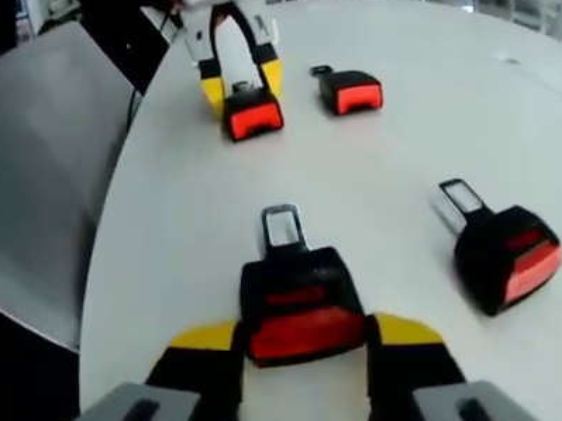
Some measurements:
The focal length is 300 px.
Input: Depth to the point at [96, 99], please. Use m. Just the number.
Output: 0.332
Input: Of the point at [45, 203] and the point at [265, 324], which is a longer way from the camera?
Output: point at [45, 203]
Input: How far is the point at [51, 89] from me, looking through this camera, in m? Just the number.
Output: 0.240
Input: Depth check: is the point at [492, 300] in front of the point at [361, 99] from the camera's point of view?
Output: Yes
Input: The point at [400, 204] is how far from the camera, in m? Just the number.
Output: 0.178
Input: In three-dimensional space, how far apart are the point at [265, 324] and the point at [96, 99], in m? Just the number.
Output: 0.388
